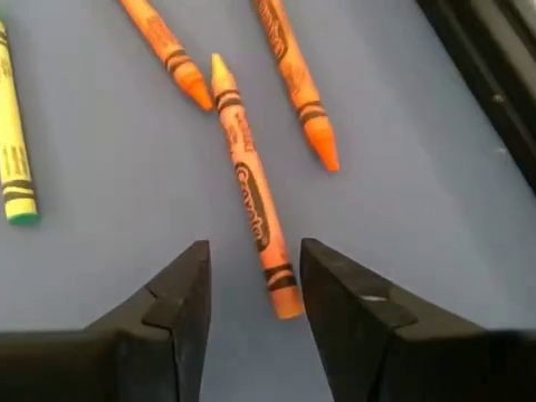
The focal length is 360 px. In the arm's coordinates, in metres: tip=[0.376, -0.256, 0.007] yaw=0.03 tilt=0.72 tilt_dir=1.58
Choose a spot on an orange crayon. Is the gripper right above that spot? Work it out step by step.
Orange crayon: at (250, 197)
Where the gripper would land: (252, 263)
Error right in the picture ≈ 0.000 m
Error up in the picture ≈ 0.020 m
Picture right, in the arm's axes = (cos(yaw), sin(yaw)) = (cos(0.03), sin(0.03)) = (1.000, 0.030)
Picture up, in the arm's axes = (-sin(yaw), cos(yaw)) = (-0.030, 1.000)
Move = error right × picture right + error up × picture up = 0.000 × (1.000, 0.030) + 0.020 × (-0.030, 1.000) = (-0.001, 0.020) m
New position = tip + move = (0.376, -0.256) + (-0.001, 0.020) = (0.375, -0.236) m
Length of the move = √((-0.001)² + 0.020²) = 0.02002 m
Lined up (within 0.02 m)? 0.02002 ≥ 0.02, so no
